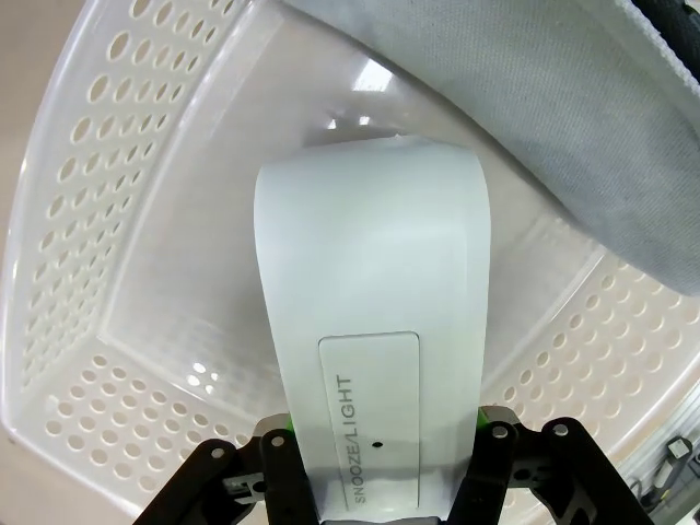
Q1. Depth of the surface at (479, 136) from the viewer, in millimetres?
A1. 147 millimetres

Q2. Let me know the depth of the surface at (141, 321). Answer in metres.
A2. 0.173 metres

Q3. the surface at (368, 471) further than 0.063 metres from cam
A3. yes

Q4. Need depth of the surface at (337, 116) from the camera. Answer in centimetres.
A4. 14.5 centimetres

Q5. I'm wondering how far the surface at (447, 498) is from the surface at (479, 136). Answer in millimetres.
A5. 131 millimetres

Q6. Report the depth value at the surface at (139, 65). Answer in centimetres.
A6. 9.3 centimetres

